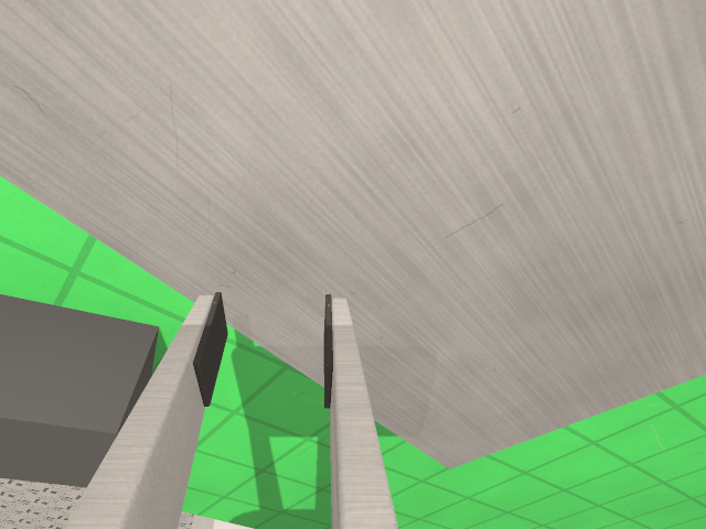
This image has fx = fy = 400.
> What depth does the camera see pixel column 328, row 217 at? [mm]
The depth is 107 mm.
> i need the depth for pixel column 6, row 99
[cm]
It's roughly 8.0 cm from the lens.
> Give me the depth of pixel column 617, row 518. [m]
The depth is 0.267 m.
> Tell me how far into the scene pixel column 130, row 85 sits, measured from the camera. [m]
0.081 m, roughly.
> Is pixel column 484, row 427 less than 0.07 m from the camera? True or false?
false
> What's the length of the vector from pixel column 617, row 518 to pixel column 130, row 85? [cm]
That's roughly 34.7 cm.
